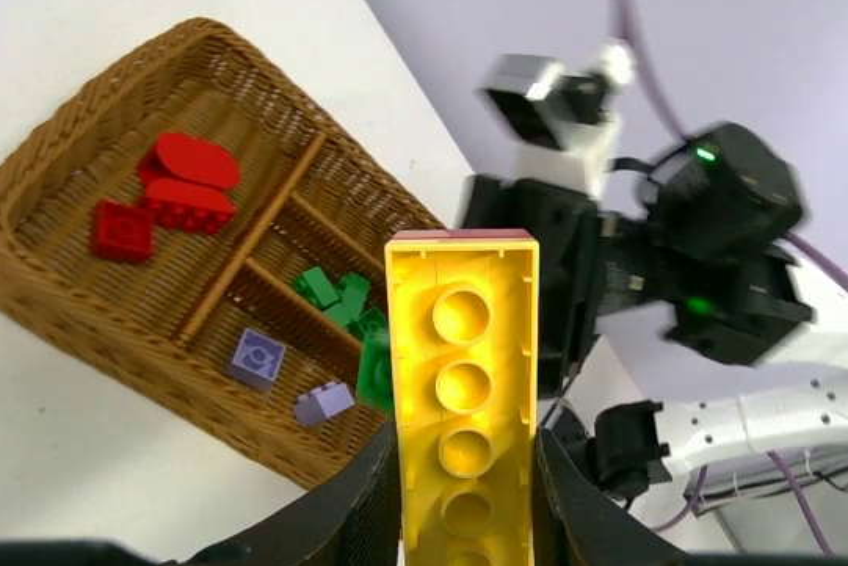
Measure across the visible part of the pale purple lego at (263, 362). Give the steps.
Physical size: about 3.3 cm
Endpoints: (236, 350), (278, 370)
Size in pixels = sqrt((278 - 236)^2 + (370 - 350)^2) = 47 px
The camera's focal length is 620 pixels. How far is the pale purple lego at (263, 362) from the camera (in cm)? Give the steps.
Depth = focal length * physical size / size in pixels = 620 * 3.3 / 47 = 43.5 cm
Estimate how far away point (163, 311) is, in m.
0.42
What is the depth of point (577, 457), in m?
0.65
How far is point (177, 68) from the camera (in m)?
0.47
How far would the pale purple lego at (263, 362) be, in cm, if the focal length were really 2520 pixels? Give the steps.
Depth = focal length * physical size / size in pixels = 2520 * 3.3 / 47 = 176.9 cm
